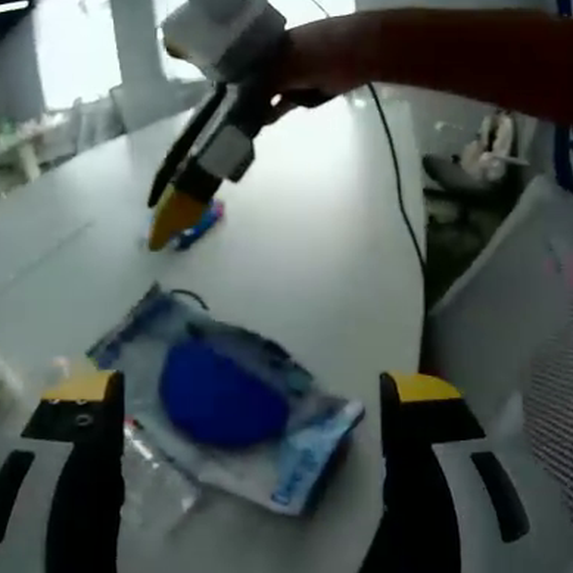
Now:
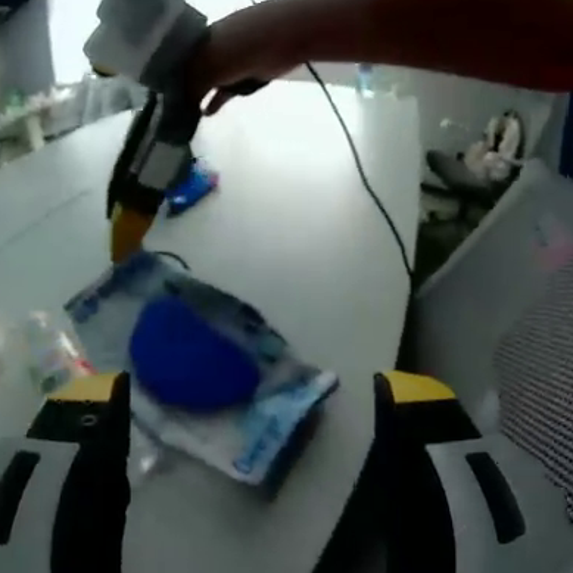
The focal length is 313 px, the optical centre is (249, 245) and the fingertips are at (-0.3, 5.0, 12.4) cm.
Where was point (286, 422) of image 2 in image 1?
[319, 453]
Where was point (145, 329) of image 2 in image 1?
[172, 371]
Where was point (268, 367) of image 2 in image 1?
[297, 401]
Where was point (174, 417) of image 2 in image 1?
[210, 456]
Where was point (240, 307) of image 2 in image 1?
[264, 343]
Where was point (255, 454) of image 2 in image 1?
[292, 486]
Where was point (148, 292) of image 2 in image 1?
[170, 334]
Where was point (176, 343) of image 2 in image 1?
[204, 384]
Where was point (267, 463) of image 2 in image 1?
[304, 493]
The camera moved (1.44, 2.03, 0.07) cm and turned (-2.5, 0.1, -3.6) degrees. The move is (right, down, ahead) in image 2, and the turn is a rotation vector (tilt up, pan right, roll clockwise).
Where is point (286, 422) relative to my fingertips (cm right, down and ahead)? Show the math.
In image 1: (319, 453)
Lens distortion: too large to triangulate
Depth by eye ≈ 18.2 cm
Right of the camera ≈ 2.4 cm
Down from the camera ≈ 11.7 cm
Offset = (right, down, depth) − fingertips = (2.4, 11.7, 18.2) − (-0.3, 5.0, 12.4) = (2.7, 6.7, 5.8) cm
Is that point where the fingertips would close? no
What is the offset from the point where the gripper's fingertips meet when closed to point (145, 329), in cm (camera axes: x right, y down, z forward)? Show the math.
In image 1: (172, 371)
Lens distortion: too large to triangulate
Depth by eye ≈ 23.5 cm
Right of the camera ≈ -8.4 cm
Down from the camera ≈ 6.7 cm
Offset = (right, down, depth) − fingertips = (-8.4, 6.7, 23.5) − (-0.3, 5.0, 12.4) = (-8.1, 1.7, 11.1) cm
Is that point where the fingertips would close? no
